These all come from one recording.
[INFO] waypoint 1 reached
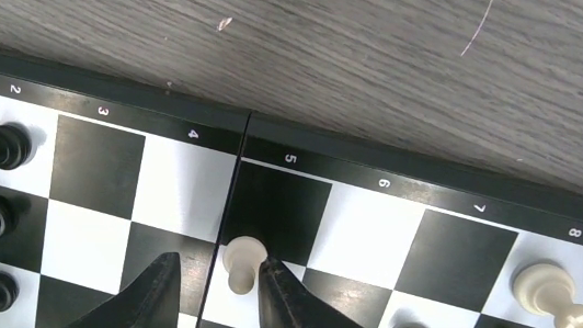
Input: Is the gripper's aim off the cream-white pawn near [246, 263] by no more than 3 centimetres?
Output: Yes.
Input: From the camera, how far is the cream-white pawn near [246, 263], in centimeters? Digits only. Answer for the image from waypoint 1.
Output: 15.8
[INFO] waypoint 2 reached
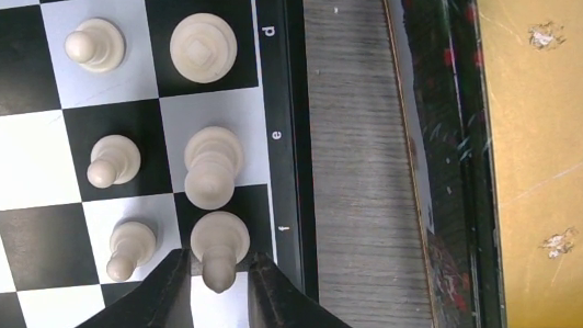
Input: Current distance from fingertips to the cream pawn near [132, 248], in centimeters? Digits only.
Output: 2.8
